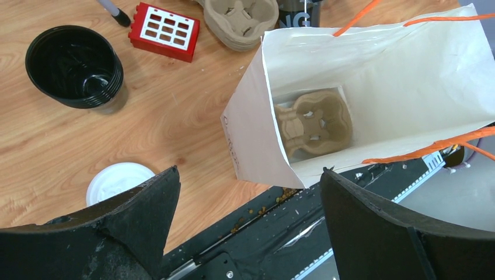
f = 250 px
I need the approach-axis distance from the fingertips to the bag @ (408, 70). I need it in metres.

Approx. 0.175 metres

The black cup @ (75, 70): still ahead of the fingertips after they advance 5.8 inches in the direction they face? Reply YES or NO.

YES

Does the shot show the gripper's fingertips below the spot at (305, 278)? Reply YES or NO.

NO

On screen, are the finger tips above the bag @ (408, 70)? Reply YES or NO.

NO

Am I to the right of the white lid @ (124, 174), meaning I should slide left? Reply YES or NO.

YES

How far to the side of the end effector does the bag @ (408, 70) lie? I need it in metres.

Right by 0.187 metres

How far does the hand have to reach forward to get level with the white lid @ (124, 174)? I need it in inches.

Approx. 4.4 inches

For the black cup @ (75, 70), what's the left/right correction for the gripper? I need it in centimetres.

Left by 23.8 centimetres

